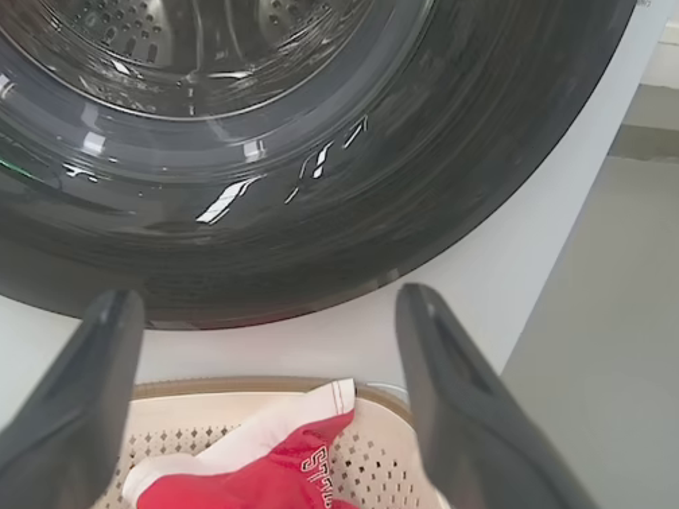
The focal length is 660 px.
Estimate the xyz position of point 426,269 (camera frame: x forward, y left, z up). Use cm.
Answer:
(47.9, -6.0, -1.0)

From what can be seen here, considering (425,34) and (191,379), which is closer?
(425,34)

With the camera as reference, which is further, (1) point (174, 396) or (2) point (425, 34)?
(1) point (174, 396)

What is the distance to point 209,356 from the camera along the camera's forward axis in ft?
1.653

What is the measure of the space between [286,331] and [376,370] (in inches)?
3.31

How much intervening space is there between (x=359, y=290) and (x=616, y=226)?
80.4 cm

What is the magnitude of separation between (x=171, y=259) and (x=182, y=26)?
0.149m

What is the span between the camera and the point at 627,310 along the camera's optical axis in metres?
0.928

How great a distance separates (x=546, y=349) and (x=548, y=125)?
51.0cm

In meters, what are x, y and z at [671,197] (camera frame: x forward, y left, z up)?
(1.225, -0.585, 0.104)

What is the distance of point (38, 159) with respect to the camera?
37.9 centimetres

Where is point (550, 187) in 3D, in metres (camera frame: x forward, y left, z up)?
(0.451, -0.138, 0.045)

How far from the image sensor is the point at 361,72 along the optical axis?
0.401 m

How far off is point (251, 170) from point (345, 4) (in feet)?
0.386

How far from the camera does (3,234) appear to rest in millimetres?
377

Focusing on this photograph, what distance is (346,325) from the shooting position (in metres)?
0.501

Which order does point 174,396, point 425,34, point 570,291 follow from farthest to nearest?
point 570,291, point 174,396, point 425,34

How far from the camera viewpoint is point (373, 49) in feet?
1.285

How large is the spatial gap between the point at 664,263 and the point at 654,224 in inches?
4.50

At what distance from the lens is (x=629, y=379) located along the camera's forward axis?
2.689 feet

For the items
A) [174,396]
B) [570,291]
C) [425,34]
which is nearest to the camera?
[425,34]

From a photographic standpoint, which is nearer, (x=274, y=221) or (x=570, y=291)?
(x=274, y=221)

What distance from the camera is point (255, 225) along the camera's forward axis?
40.1 cm
